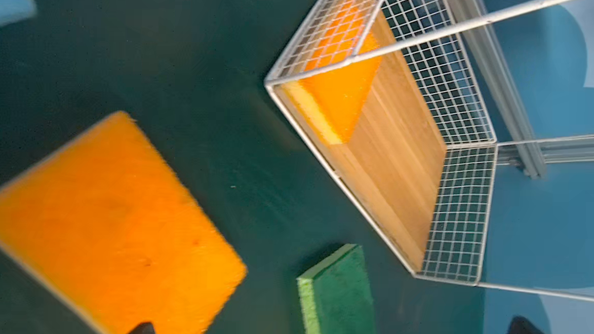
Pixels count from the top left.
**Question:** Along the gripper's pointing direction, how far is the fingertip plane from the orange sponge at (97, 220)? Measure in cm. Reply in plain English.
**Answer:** The remaining forward travel before the fingers are even with the orange sponge at (97, 220) is 5.9 cm.

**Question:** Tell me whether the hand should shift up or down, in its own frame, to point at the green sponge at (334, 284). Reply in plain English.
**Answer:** For pointing at the green sponge at (334, 284), the required vertical shift in gripper coordinates is down.

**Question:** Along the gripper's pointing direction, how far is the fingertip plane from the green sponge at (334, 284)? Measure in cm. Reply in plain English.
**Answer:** The remaining forward travel before the fingers are even with the green sponge at (334, 284) is 13.2 cm.

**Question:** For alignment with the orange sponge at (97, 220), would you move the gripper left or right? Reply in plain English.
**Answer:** To grasp the orange sponge at (97, 220), the jaws have to slide left.

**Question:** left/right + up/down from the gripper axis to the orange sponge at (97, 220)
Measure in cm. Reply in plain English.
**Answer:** Aligning the claw with the orange sponge at (97, 220) in the gripper's own frame takes 10.8 cm left and 2.1 cm down.

